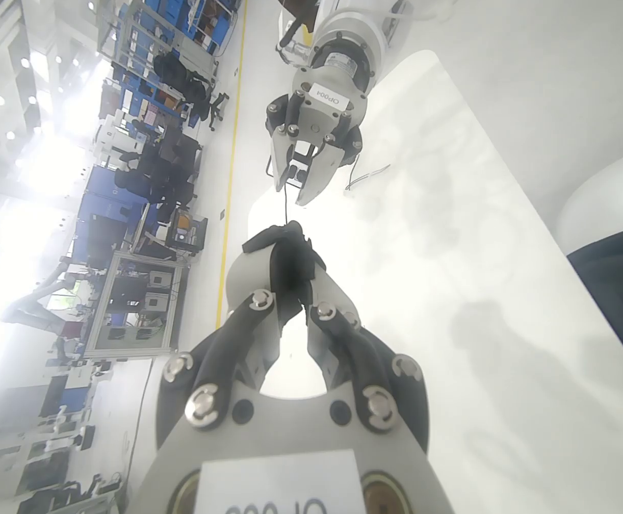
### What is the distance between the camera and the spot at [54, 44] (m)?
4.33 m

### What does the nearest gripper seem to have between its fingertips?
A thin dark wire-like strand

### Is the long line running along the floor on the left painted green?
No, the line on the floor is yellow.

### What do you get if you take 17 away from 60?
43

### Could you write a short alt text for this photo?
Two robot grippers face each other over a white table in a bright, busy workshop.

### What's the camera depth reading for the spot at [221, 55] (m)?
5.14 m

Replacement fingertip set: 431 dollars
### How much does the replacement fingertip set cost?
The replacement fingertip set costs 431 dollars.

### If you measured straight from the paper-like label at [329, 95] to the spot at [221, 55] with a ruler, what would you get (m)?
7.13 m

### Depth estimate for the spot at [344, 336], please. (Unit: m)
0.08 m

